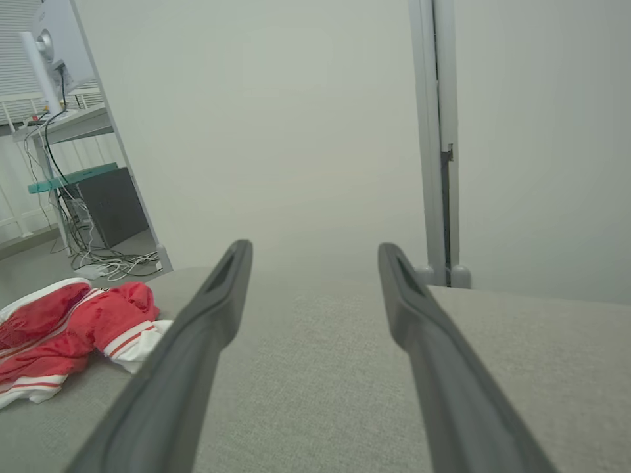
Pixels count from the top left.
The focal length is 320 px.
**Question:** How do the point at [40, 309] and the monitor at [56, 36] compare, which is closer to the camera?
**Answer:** the point at [40, 309]

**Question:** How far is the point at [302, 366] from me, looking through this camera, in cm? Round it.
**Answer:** Roughly 32 cm.

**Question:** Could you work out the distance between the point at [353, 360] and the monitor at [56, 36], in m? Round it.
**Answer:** Straight line: 1.82 m.

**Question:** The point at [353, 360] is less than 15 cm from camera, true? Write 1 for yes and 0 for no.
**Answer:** 0

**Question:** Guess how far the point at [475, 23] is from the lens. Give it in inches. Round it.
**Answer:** I'd estimate 20 in.

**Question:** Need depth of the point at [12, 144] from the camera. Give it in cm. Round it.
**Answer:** The depth is 230 cm.

